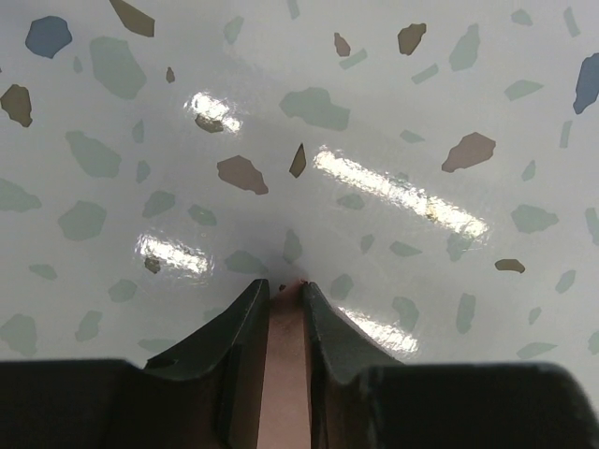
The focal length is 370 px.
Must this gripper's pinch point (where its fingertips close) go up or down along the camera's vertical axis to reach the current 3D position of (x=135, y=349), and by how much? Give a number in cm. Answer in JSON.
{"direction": "down", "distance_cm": 2.8}

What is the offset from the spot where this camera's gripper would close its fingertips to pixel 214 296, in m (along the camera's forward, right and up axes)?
(0.003, -0.030, -0.004)

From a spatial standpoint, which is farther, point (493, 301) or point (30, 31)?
point (493, 301)

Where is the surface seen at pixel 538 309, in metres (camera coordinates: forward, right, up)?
(0.163, 0.105, -0.037)

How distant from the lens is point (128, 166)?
0.14 m

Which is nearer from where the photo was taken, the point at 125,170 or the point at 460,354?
the point at 125,170

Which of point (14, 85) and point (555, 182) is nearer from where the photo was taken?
point (14, 85)

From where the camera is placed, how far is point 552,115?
0.14 m

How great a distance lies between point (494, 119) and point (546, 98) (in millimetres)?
22

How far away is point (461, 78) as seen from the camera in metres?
0.14

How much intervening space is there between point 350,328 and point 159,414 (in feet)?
0.20

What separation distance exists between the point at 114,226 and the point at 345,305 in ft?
0.32

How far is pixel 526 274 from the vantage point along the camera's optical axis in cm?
15.9

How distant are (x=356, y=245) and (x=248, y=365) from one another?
77mm

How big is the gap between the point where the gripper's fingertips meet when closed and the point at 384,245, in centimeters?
4.4

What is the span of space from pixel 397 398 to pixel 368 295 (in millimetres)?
126

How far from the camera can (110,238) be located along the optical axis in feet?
0.47

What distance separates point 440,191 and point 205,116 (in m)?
0.10

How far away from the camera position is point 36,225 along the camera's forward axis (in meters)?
0.14

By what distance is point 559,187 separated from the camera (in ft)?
0.49

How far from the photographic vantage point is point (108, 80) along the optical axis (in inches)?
5.08

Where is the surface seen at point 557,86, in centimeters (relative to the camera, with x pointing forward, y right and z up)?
(14.0, 9.8, 5.5)

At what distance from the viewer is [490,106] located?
14.0 centimetres

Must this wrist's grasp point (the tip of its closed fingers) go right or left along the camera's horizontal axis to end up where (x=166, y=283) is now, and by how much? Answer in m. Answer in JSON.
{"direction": "left", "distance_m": 0.049}

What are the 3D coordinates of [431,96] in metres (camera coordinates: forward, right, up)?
(0.138, 0.048, 0.050)
